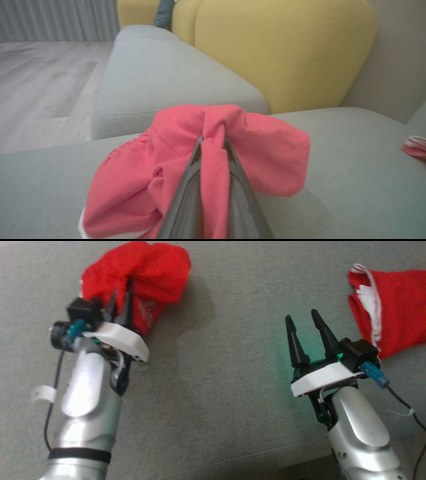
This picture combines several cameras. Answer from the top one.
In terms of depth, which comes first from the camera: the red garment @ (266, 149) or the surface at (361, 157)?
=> red garment @ (266, 149)
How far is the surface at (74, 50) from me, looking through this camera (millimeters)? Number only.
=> 2156
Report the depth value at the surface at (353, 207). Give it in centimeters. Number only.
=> 18.9
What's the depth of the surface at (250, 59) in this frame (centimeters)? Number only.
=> 71.2
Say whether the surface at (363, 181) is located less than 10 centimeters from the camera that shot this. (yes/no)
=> no
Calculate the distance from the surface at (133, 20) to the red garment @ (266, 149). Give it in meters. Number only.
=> 2.717
